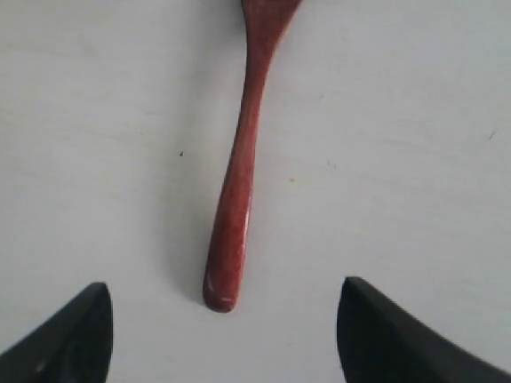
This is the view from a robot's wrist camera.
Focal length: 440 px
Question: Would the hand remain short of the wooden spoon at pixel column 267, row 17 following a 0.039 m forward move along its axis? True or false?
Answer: True.

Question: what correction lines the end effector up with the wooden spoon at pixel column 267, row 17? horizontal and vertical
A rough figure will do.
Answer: 0.02 m right, 0.08 m up.

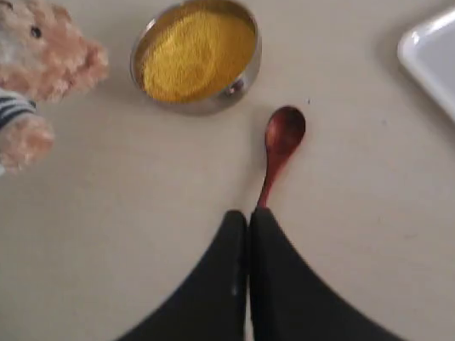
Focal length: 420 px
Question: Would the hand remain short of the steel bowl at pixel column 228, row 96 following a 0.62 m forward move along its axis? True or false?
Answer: False.

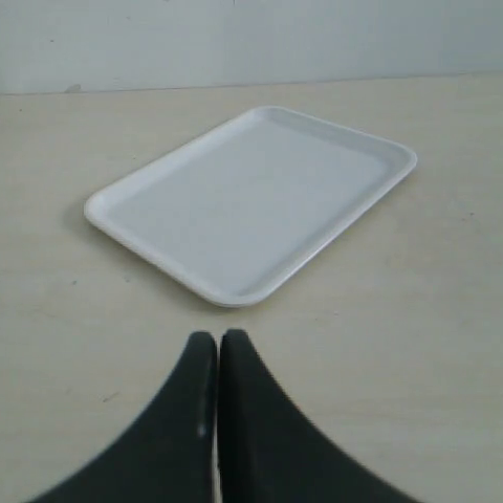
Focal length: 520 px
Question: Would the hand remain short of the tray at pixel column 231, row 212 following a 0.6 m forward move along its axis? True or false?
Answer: False.

